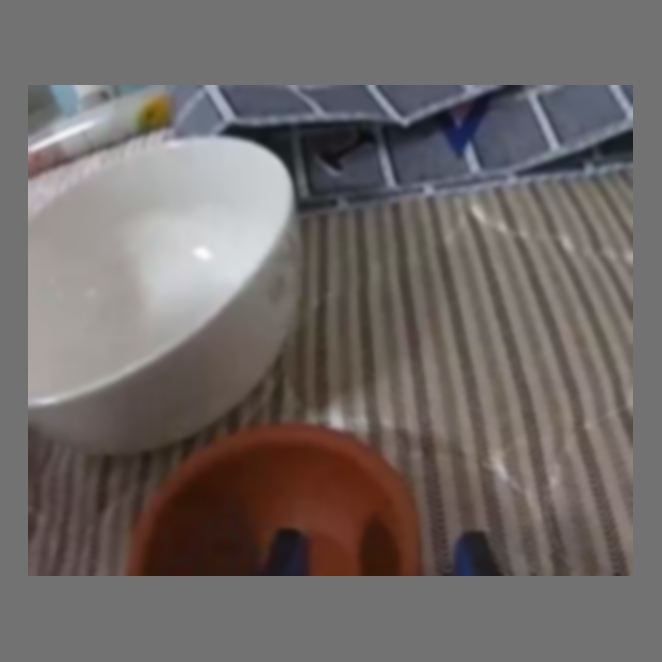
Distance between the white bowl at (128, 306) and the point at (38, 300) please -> 0.037 m
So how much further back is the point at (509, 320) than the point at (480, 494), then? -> 0.040 m
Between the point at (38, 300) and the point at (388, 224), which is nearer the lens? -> the point at (38, 300)
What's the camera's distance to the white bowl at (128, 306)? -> 0.210 m
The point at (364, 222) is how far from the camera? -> 0.239 m
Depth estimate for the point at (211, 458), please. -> 0.140 m
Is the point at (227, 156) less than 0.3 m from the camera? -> yes
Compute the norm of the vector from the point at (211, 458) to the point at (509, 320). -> 0.112 m
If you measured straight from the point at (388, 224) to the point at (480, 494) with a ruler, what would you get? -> 0.128 m
